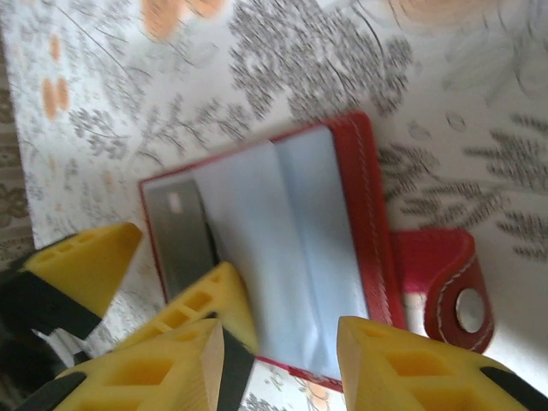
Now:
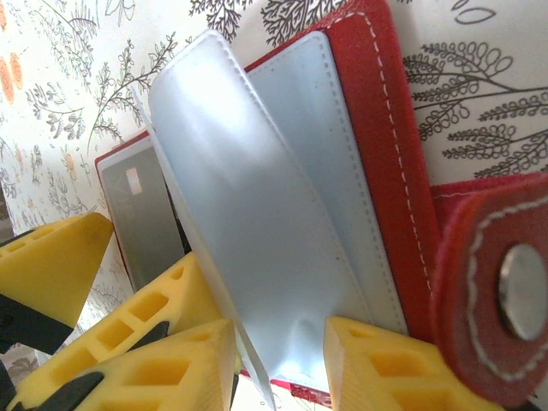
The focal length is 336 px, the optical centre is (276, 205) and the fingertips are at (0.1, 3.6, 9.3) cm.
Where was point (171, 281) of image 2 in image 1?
[212, 283]
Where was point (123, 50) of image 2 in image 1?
[173, 99]
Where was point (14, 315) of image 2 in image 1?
[58, 304]
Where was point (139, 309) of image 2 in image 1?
[191, 303]
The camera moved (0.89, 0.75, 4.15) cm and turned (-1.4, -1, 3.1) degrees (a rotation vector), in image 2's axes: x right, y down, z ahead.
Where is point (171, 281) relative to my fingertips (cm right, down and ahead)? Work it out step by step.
Match in image 1: (212, 283)
Lens distortion: small
Without the rotation = (212, 283) rotated by (1.4, 1, -3.1) degrees = (222, 277)
Parallax in x = 222 - 171 = 51 px
Pixels from centre = 222 - 276 = -54 px
Depth = (focal length * move right - pixels from centre * move ahead) / parallax = (336 * 0.89 - (-54) * 4.15) / 51 = (299.04 - (-224.1)) / 51 = 523.14 / 51 = 10.3 cm
Right of the camera = (x - centre x) * depth / focal length = (171 - 276) * 10.3 / 336 = -3.2 cm
Down from the camera = (y - centre y) * depth / focal length = (281 - 205) * 10.3 / 336 = 2.3 cm
Offset = (right, down, depth) - fingertips = (-3.2, 2.3, 10.3) - (0.1, 3.6, 9.3) = (-3.3, -1.3, 1.0) cm
Between the fingers? maybe
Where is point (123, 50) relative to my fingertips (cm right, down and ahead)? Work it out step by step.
Match in image 1: (173, 99)
Lens distortion: small
Without the rotation = (173, 99) rotated by (1.4, 1, -3.1) degrees = (173, 96)
Parallax in x = 173 - 123 = 50 px
Pixels from centre = 173 - 276 = -103 px
Depth = (focal length * move right - pixels from centre * move ahead) / parallax = (336 * 0.89 - (-103) * 4.15) / 50 = (299.04 - (-427.45)) / 50 = 726.49 / 50 = 14.5 cm
Right of the camera = (x - centre x) * depth / focal length = (123 - 276) * 14.5 / 336 = -6.6 cm
Down from the camera = (y - centre y) * depth / focal length = (50 - 205) * 14.5 / 336 = -6.7 cm
Offset = (right, down, depth) - fingertips = (-6.6, -6.7, 14.5) - (0.1, 3.6, 9.3) = (-6.7, -10.3, 5.2) cm
Between the fingers? no
